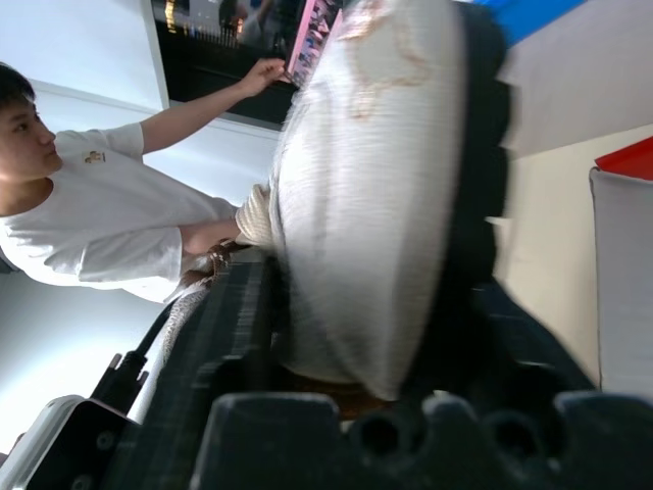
**Looking at this photo, would you say point column 107, row 261 is nearer to the camera than point column 328, row 360? (yes/no)**
No

**For point column 503, row 151 and point column 77, row 265, which is farther from the camera?**
Point column 77, row 265 is further away.

**Estimate the real-world distance between point column 328, row 360 and point column 638, row 209. [centimeters]**
About 14.2 centimeters, straight-line.

**checking depth order, point column 180, row 255 or point column 638, row 209 nearer the camera?**
Point column 638, row 209 is nearer.

**Point column 107, row 261 and point column 361, row 380: distance (centimeters)?**
They're about 101.9 centimeters apart.

**Report the depth value at point column 361, row 380. [centimeters]**
Looks like 7.8 centimeters.

**For the log: distance between point column 77, row 265 and point column 503, row 151 (centimeters)?**
Roughly 104.0 centimeters.

